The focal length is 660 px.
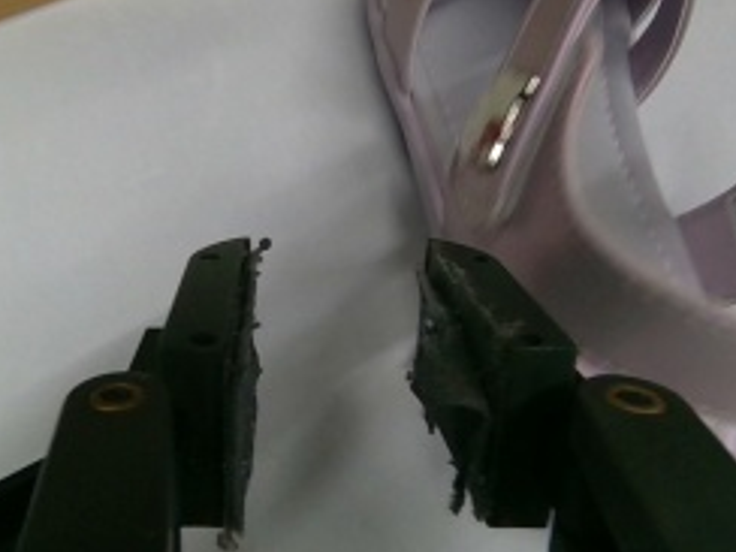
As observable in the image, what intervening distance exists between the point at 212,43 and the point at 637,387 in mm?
141

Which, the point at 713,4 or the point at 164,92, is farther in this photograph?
the point at 713,4

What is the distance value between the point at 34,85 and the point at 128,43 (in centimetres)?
2.7

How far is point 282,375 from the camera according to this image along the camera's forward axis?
0.444 ft

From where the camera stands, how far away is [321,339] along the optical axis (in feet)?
0.46

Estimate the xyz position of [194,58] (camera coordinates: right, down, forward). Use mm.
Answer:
(-46, -58, 169)

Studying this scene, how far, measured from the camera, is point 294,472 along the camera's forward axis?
12.7cm

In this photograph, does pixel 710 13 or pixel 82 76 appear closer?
pixel 82 76

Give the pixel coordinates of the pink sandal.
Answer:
(610,158)

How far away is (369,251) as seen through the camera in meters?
0.15

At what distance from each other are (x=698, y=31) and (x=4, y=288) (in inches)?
7.92

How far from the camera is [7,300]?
13.2 cm

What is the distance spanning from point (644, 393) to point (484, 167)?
0.186 ft

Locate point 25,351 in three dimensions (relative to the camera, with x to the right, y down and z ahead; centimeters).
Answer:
(-7.1, 1.6, 12.8)

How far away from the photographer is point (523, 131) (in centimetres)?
11.6

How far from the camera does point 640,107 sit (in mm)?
185

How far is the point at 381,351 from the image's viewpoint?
0.464 feet

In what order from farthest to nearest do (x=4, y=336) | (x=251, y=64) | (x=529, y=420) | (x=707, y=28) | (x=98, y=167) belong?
(x=707, y=28) > (x=251, y=64) > (x=98, y=167) > (x=4, y=336) > (x=529, y=420)
